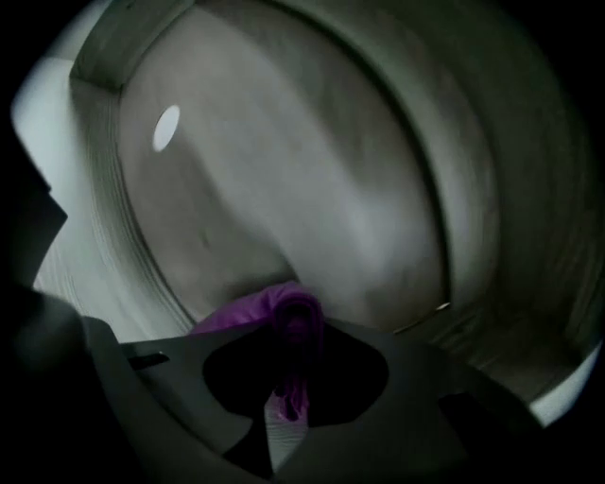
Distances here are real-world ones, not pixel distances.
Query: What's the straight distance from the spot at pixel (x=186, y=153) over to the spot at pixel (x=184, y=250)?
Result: About 8.6 centimeters.
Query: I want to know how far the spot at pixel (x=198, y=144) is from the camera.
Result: About 8.3 centimeters.
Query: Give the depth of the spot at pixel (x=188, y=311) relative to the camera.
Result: About 13.7 centimeters.
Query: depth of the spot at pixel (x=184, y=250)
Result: About 11.3 centimeters.
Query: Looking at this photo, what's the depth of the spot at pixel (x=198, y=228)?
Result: About 10.3 centimeters.
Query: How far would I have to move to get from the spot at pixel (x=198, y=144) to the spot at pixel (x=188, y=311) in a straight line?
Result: About 18.1 centimeters.
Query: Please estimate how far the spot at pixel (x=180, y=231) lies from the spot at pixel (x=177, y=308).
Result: About 10.0 centimeters.
